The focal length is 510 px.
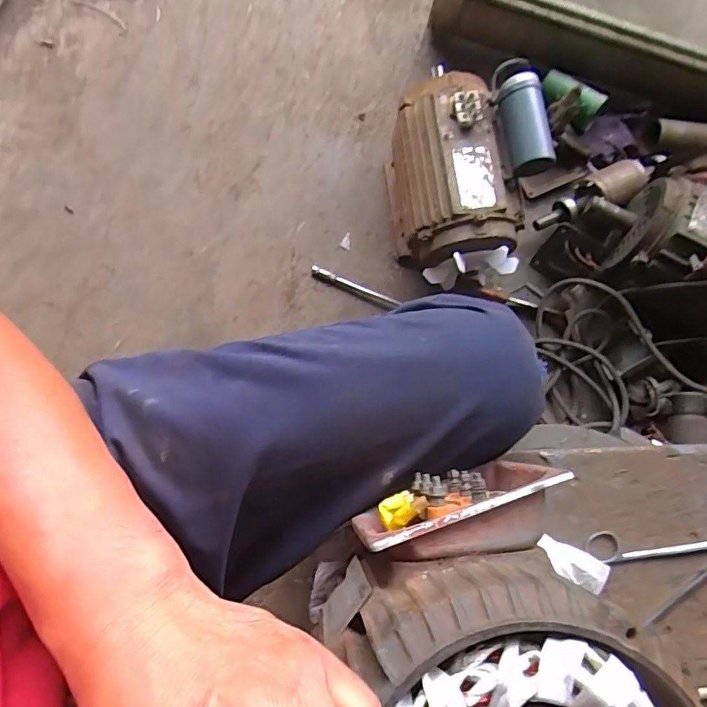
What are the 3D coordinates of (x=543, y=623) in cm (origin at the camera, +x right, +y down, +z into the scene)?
(8.0, 11.4, 21.6)

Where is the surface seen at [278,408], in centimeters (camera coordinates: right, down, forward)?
(-4.9, 3.6, 33.6)

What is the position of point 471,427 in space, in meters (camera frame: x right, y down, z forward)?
(0.079, 0.049, 0.341)

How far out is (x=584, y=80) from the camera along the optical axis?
0.821 m

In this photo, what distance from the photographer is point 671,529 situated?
1.413 ft

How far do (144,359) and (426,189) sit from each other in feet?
1.571

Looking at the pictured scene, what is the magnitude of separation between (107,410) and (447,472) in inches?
9.16

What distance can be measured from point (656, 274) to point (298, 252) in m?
0.521

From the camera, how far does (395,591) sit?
26.9 centimetres

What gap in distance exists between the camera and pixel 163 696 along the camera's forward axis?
0.604 feet

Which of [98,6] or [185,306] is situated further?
[98,6]

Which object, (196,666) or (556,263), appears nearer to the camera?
(196,666)

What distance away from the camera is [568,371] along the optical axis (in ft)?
2.630

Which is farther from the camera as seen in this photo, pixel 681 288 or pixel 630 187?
pixel 630 187

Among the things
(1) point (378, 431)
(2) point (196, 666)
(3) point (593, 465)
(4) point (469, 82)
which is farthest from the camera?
(4) point (469, 82)

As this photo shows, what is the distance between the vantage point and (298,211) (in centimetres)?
83.6

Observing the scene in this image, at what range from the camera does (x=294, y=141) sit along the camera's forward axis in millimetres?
843

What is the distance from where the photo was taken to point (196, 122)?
86.0cm

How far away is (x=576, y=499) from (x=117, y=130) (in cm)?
89.3

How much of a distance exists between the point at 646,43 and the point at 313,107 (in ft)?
1.711

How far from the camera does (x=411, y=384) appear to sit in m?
0.333

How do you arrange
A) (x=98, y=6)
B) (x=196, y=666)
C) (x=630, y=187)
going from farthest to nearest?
1. (x=98, y=6)
2. (x=630, y=187)
3. (x=196, y=666)

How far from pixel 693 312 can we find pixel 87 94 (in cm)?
102.9
